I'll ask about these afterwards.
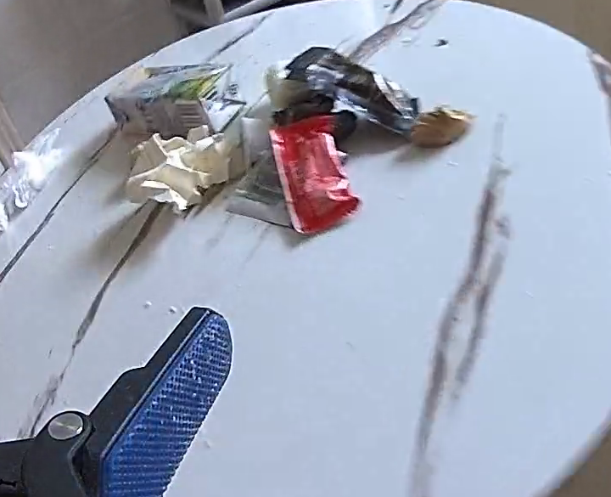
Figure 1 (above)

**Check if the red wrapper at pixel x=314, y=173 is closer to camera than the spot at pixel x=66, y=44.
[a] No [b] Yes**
[b] Yes

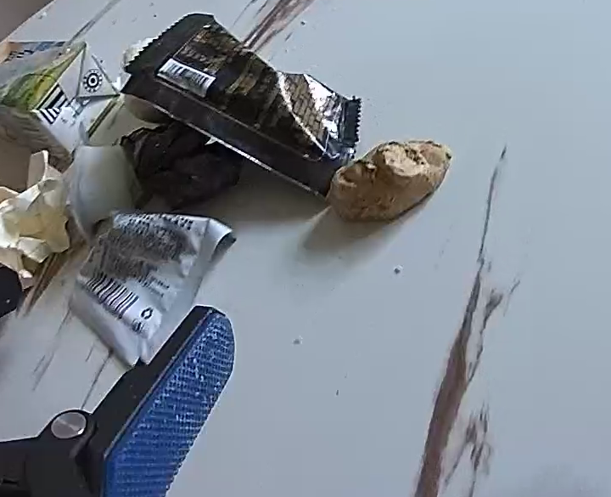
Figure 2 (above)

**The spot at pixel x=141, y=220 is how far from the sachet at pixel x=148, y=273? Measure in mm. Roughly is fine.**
19 mm

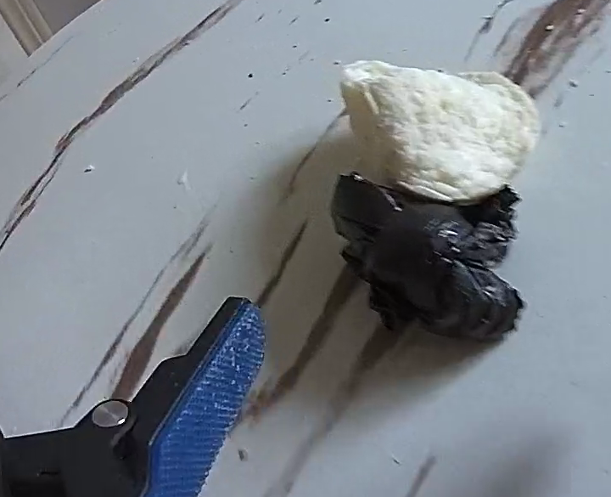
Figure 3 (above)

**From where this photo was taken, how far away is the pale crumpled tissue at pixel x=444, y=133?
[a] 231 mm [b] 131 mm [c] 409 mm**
[b] 131 mm

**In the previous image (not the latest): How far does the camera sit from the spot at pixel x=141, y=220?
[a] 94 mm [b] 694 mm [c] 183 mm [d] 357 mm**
[c] 183 mm

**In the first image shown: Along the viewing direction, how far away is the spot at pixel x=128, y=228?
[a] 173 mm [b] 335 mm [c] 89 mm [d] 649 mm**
[b] 335 mm

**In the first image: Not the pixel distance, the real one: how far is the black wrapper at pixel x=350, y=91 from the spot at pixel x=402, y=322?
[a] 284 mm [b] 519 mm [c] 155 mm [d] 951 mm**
[c] 155 mm

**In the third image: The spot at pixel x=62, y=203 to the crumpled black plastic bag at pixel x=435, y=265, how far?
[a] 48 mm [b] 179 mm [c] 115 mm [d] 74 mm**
[b] 179 mm

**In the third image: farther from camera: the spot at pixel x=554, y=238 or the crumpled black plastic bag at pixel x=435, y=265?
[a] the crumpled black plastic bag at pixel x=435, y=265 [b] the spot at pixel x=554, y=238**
[b] the spot at pixel x=554, y=238

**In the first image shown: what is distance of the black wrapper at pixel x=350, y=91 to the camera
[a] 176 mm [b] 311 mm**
[b] 311 mm

